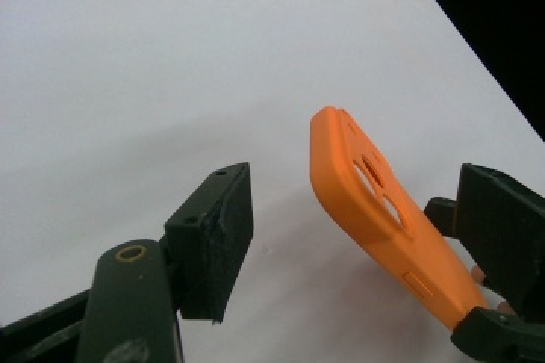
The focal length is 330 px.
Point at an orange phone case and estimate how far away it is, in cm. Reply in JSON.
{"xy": [371, 207], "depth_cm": 10.9}
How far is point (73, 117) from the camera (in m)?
0.180
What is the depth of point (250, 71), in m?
0.250
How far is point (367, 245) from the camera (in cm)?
11.5
